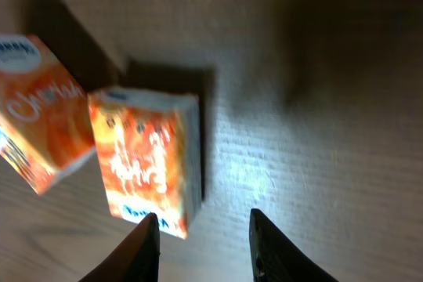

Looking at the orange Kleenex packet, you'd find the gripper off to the right in this shot.
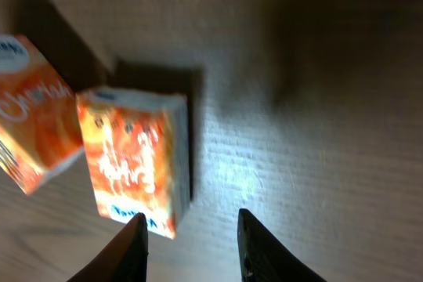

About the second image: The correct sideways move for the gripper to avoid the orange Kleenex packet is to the right.
